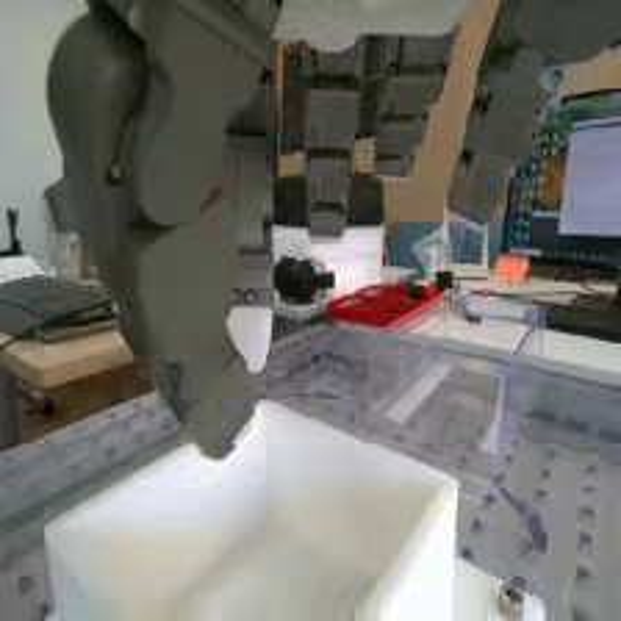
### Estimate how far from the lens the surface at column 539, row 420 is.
32.8 cm

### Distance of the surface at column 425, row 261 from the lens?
119.3 cm

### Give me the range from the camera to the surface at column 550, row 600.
17.9 cm

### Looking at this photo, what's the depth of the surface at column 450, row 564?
14.6 cm

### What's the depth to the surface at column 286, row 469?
19.9 cm

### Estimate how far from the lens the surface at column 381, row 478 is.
16.3 cm

